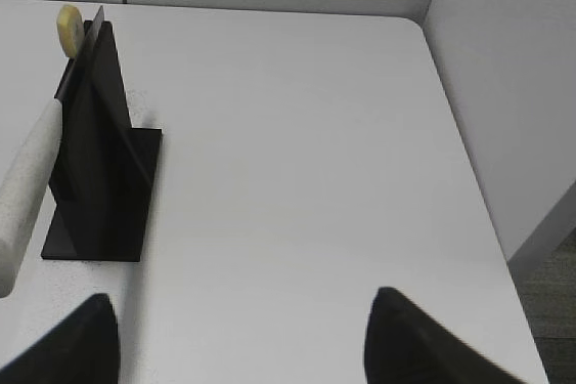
L/R offset to the knife at (18, 209) from the tips, in m? left by 0.109
How far should the end effector advance along its axis to be level with the knife at (18, 209), in m? 0.134
